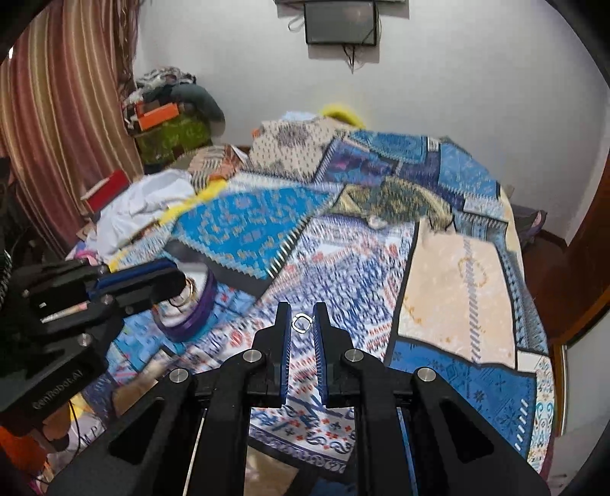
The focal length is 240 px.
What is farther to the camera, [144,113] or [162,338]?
[144,113]

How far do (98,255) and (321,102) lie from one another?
1412mm

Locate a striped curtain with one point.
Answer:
(57, 114)

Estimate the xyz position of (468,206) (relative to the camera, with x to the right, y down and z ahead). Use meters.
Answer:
(0.415, -0.110, 0.452)

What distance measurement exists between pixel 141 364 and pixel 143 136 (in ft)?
5.557

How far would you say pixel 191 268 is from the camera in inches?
11.18

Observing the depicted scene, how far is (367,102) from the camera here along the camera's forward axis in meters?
1.147

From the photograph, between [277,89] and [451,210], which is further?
[277,89]

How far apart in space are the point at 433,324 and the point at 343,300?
0.333 ft

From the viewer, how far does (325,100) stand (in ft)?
4.025

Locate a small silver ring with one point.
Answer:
(300,322)

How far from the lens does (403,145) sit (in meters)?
0.667

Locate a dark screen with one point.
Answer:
(341,21)

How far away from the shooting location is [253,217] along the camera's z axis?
1.273 feet

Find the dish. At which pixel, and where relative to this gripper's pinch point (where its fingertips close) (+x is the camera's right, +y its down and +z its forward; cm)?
(190, 312), offset (-11.8, 3.0, 10.5)

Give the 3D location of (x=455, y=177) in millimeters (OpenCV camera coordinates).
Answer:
(444, -208, 528)

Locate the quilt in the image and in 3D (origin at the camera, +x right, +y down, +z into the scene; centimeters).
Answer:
(450,305), at (17.9, 6.2, 22.8)

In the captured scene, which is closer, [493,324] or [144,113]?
[493,324]

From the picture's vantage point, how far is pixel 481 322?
0.669 feet

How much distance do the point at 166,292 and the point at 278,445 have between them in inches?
4.92

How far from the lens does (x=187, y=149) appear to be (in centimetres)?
144.0

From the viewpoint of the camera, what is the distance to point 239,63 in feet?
3.855
